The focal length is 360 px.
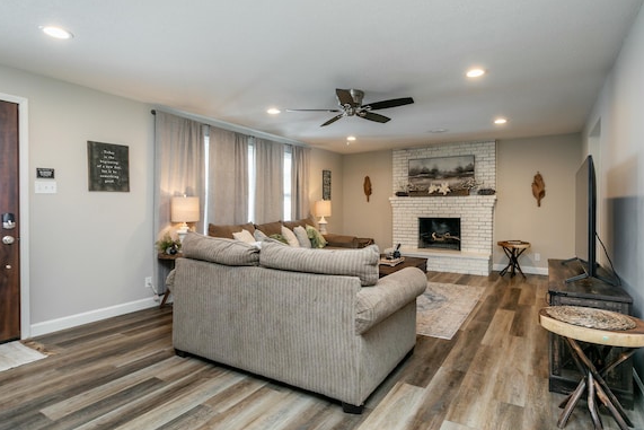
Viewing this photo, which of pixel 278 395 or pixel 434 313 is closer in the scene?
pixel 278 395

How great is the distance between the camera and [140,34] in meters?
2.51

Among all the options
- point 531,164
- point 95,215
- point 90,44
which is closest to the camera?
point 90,44

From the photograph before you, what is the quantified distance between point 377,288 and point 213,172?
11.6 ft

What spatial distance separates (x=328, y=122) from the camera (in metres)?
4.12

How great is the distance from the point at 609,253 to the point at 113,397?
3.91 metres

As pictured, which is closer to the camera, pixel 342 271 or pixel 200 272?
pixel 342 271

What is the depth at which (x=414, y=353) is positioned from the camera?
290cm

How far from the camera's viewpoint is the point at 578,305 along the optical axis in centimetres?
223

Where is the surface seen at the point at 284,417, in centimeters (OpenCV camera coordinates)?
(-21, 114, 206)

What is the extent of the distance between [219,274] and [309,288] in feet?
2.55

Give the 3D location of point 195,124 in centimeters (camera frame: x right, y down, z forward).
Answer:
(-164, -118, 476)

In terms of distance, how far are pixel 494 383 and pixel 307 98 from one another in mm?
3145

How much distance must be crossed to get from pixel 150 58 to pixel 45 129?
4.48 feet

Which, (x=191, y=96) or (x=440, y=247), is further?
(x=440, y=247)

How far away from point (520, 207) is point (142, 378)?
6143 mm

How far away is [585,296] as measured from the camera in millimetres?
2178

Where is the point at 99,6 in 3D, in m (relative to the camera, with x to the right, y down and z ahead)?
(-1.31, -1.23, 2.15)

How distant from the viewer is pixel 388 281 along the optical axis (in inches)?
93.1

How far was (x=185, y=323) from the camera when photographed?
9.30 feet

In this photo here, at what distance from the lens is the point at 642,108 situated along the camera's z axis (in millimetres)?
2123

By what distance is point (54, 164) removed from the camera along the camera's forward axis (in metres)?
3.47

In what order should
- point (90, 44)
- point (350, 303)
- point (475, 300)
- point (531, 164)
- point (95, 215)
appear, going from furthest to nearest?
point (531, 164), point (475, 300), point (95, 215), point (90, 44), point (350, 303)
